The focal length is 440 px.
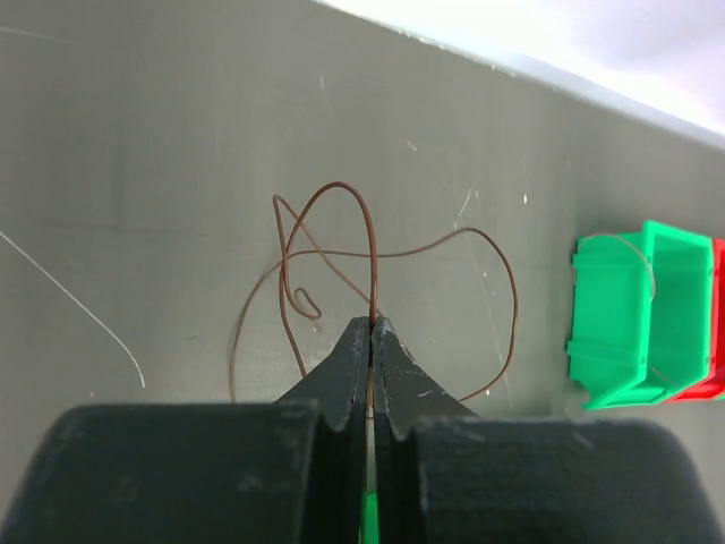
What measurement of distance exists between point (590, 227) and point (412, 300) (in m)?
0.25

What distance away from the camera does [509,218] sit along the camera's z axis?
1.370 feet

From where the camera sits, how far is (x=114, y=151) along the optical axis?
0.26 meters

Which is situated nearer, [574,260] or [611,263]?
[611,263]

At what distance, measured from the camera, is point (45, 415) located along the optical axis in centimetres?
24.4

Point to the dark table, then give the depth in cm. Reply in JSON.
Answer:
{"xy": [136, 170], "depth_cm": 26.6}

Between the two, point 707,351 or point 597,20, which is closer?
point 597,20

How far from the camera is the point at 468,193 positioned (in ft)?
1.29

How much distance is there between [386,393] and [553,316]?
1.340ft

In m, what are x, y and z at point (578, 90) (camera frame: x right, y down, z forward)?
(0.225, -0.195, 0.469)

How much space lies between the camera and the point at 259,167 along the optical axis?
11.92 inches

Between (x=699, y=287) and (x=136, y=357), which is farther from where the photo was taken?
(x=699, y=287)

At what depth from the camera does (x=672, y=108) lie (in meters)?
0.56

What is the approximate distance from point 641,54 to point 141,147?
480mm

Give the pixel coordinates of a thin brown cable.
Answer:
[372, 241]

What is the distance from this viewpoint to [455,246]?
38.5cm

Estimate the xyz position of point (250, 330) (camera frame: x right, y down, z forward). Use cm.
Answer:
(-7.9, 3.9, 29.9)

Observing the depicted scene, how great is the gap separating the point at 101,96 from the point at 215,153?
7.0 cm

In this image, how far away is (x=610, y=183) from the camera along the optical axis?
1.623 ft
